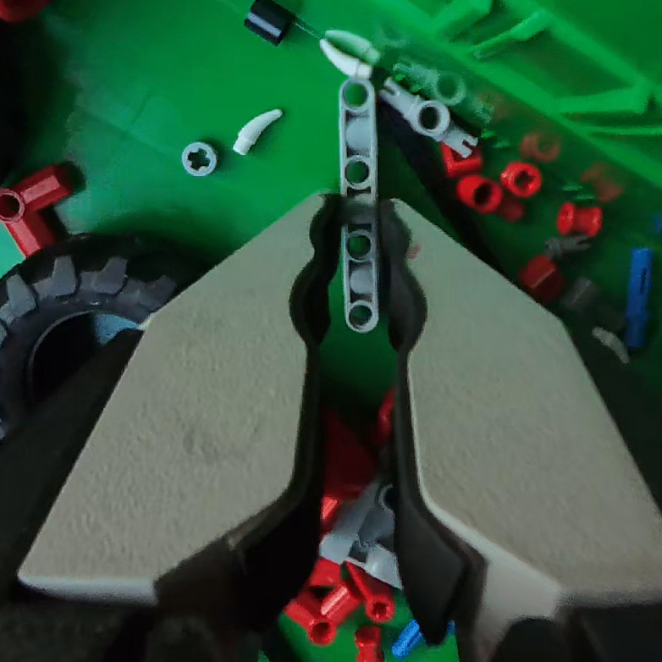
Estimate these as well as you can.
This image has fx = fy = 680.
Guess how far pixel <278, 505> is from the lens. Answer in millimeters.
Approximately 73 millimeters.
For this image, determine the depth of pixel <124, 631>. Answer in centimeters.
6.5 centimeters or so.
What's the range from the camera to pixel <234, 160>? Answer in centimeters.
The depth is 15.2 centimeters.
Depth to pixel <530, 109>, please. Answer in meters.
0.107 meters.
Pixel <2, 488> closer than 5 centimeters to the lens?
Nope
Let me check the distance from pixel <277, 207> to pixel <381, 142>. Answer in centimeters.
Estimated: 2.8 centimeters.
